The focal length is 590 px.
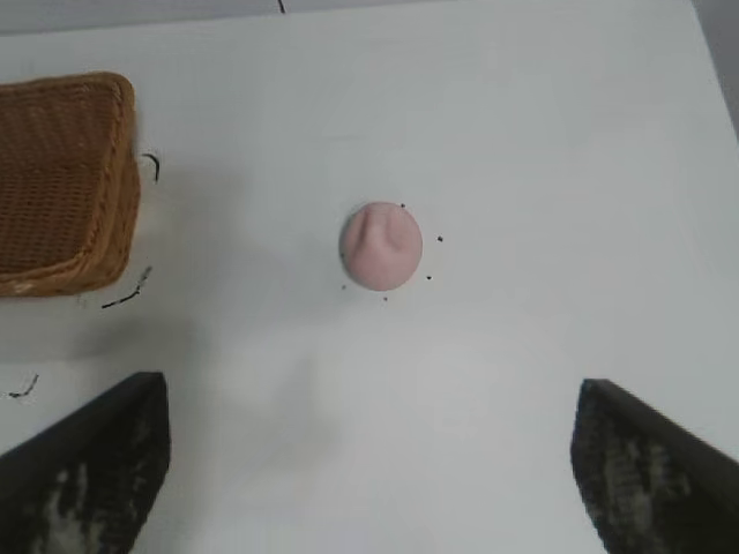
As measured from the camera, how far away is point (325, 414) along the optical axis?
41.1 cm

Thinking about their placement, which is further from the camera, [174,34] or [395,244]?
[174,34]

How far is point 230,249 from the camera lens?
47.8 centimetres

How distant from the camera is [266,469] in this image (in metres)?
0.399

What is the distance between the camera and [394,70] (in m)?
0.549

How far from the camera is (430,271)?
45.2 cm

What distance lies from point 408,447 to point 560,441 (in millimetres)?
99

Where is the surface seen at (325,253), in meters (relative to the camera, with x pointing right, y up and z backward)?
(-0.038, 0.009, -0.468)

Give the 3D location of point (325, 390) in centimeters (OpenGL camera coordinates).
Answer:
(-3.4, -8.9, -41.8)

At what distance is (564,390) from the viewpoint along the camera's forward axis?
0.402 m

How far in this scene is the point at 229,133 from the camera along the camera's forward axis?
534mm

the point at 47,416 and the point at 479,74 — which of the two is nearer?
the point at 47,416

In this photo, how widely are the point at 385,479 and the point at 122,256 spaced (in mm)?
266

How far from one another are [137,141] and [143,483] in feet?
1.600

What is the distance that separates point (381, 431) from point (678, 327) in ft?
0.714

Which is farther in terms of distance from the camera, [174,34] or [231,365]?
[174,34]

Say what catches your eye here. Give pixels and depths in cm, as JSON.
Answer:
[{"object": "basket", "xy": [58, 186], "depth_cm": 51.1}, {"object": "peach", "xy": [381, 245], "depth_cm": 42.0}]

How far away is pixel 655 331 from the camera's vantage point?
41.4cm
